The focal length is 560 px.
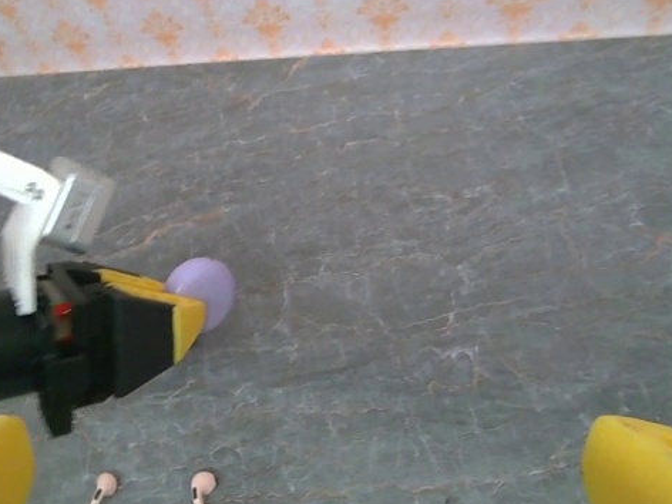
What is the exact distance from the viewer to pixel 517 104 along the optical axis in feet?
1.82

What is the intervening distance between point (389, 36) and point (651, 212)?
0.35 m

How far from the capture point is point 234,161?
579 mm

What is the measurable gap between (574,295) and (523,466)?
0.444ft

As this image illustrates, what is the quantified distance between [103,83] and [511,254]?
56.5cm

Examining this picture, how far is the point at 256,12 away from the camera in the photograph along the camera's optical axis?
65.5 cm

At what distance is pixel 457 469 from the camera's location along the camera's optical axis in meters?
0.37

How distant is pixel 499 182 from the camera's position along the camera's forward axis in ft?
1.65

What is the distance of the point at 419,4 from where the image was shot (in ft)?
2.03

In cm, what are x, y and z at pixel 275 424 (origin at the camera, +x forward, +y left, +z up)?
(40.9, 4.5, -12.6)

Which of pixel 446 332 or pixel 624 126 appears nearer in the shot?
pixel 446 332

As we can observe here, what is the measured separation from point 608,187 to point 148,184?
0.44m

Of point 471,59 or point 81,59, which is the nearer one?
point 471,59

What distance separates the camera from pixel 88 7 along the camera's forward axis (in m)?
0.69

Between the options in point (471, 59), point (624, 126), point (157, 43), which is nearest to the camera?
point (624, 126)

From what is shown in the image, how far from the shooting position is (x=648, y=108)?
20.60 inches

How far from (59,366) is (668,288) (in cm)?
40.9

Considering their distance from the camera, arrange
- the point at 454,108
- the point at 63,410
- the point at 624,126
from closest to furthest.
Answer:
the point at 63,410, the point at 624,126, the point at 454,108

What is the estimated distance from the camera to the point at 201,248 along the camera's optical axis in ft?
1.70

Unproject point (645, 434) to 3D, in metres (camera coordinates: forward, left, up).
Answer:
(0.085, -0.045, -0.027)

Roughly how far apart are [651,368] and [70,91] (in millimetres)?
718

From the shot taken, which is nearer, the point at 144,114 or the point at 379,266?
the point at 379,266

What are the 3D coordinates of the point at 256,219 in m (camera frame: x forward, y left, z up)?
(0.527, 0.076, 0.031)
